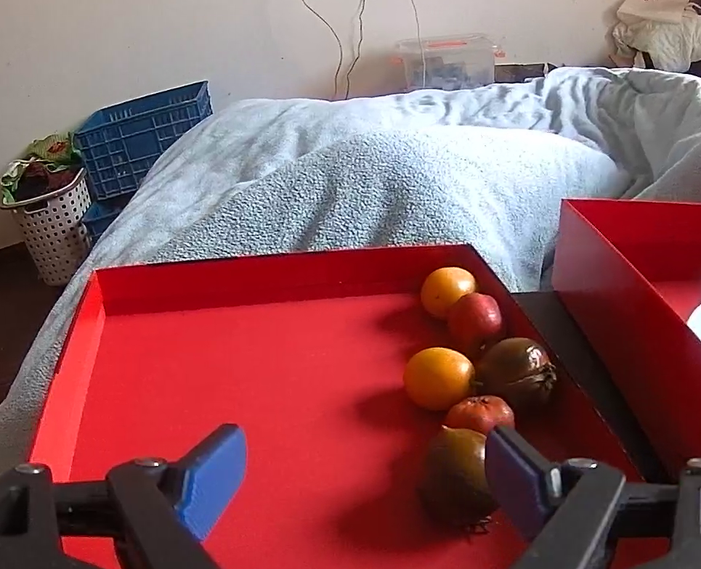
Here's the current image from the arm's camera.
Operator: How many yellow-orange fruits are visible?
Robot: There are two yellow-orange fruits.
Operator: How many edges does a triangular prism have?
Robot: Nine edges
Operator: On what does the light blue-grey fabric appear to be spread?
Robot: What appears to be a bed
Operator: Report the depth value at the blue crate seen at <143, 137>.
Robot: Around 162.7 cm
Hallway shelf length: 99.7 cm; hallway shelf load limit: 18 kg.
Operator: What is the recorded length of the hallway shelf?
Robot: The recorded length of the hallway shelf is 99.7 cm.
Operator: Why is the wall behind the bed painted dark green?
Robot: The wall is not dark green; it is a pale, whitish colour.
